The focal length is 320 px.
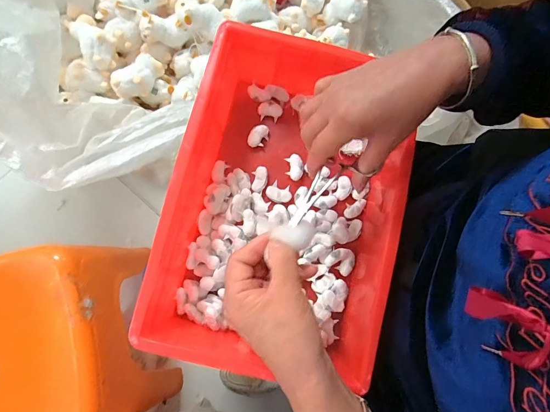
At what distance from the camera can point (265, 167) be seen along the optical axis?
0.433m

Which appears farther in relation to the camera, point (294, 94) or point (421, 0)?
point (421, 0)

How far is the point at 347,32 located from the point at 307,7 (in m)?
0.126

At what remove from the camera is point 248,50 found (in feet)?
1.320

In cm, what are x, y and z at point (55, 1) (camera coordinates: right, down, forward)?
(-50.4, -46.8, 77.5)

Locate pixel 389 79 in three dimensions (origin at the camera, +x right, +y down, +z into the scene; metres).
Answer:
(0.094, -0.103, 0.264)

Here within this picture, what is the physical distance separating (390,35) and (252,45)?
63.0 cm

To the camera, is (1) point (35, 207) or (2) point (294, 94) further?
(1) point (35, 207)

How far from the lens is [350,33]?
853mm

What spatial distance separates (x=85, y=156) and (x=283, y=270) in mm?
511

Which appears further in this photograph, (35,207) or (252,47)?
(35,207)

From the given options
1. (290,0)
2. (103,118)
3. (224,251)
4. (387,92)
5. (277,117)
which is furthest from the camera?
(290,0)

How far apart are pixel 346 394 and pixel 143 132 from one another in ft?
1.867

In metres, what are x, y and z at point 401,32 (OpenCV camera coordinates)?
(0.320, -0.436, 0.821)

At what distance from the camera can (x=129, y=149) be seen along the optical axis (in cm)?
58.4

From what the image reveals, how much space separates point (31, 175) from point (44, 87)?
0.188 meters

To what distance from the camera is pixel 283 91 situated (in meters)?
0.451

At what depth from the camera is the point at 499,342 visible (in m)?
0.222

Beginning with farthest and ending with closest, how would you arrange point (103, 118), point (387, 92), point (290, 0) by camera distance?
point (290, 0) → point (103, 118) → point (387, 92)

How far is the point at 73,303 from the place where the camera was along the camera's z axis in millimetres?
505

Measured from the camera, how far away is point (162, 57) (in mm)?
821

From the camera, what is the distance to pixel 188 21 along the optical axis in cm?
72.9

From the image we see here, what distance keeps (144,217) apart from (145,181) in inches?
3.99
